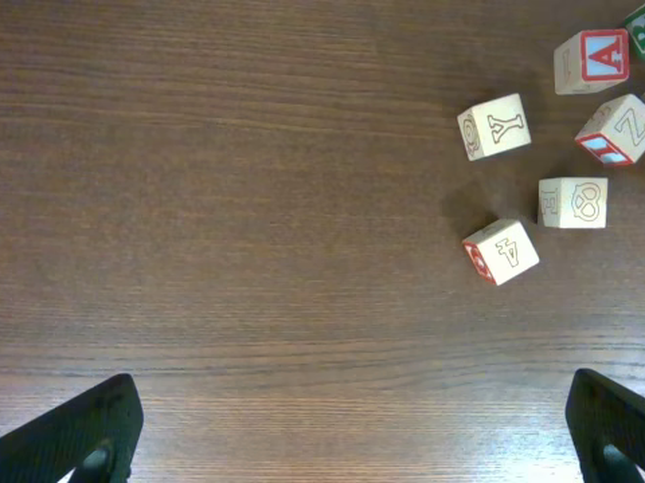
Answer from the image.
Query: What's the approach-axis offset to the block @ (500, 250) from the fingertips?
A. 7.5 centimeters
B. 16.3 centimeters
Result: B.
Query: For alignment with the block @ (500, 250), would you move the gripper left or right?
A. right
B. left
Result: A.
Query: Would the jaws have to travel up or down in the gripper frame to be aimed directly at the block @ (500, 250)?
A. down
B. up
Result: A.
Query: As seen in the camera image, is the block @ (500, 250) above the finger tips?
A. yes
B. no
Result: A.
